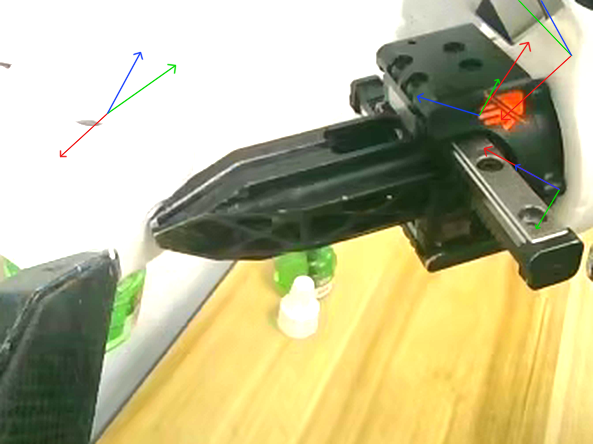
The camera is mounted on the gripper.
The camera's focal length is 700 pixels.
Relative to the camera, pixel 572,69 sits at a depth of 6.1 in.
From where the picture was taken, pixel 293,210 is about 6.6 in away.
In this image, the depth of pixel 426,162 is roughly 6.8 in.
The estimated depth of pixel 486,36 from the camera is 7.0 in.
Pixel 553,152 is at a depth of 6.6 in.
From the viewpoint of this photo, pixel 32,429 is 2.8 in away.
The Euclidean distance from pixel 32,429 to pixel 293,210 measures 4.0 in.
